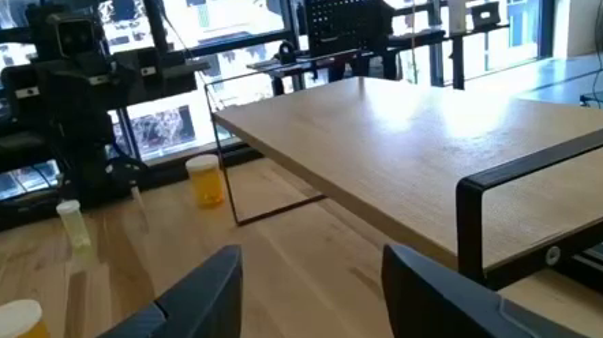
(1) Is the cap located at (15, 316) leftwards compared to the claw?
Solution: yes
(2) in the cam frame, jaws up or down toward the cap located at (15, 316)
Solution: Down, toward the cap located at (15, 316).
(3) How far forward of the tool tip is the cap located at (15, 316), along the tool axis?
Solution: 178 millimeters or so.
